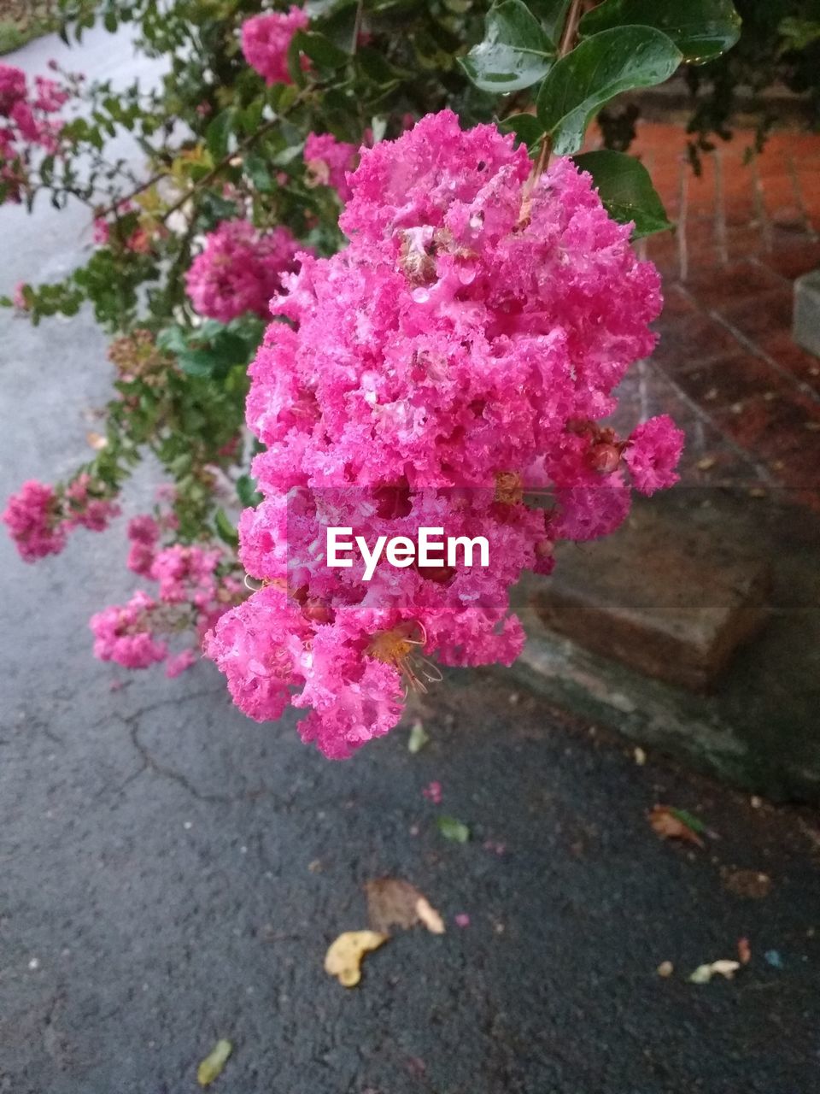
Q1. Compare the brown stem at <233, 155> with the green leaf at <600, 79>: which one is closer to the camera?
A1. green leaf

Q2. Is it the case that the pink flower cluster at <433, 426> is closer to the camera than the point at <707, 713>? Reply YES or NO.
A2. YES

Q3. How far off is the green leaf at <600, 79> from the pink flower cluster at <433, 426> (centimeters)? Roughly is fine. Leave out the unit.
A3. 14

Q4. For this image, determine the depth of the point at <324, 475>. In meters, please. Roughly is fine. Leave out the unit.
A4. 0.45

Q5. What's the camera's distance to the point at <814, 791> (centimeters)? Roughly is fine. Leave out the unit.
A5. 90

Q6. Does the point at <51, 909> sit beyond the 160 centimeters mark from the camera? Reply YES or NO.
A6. NO

